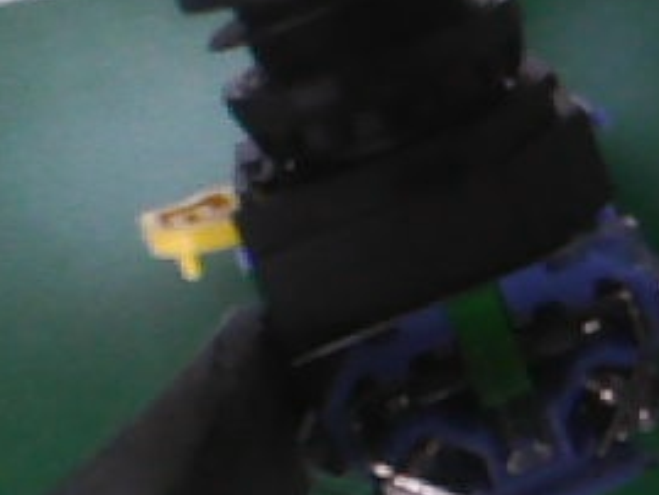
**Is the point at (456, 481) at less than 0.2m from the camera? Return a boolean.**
True

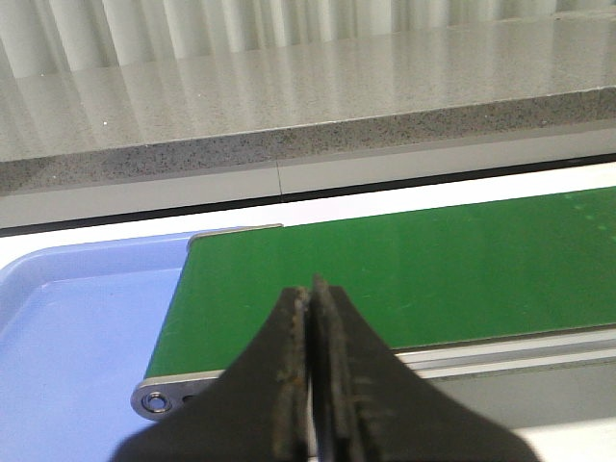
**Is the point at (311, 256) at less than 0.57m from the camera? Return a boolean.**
True

